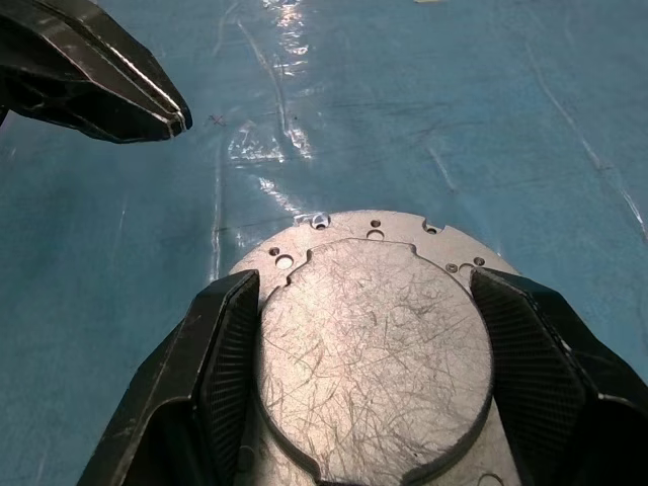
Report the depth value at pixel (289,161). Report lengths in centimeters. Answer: 19.4 cm
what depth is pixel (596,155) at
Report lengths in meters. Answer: 0.183 m
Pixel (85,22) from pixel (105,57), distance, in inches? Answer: 0.4 in
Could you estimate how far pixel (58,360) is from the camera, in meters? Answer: 0.144 m
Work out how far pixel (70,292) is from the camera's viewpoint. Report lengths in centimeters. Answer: 16.1 cm
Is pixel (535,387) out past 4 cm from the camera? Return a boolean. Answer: true
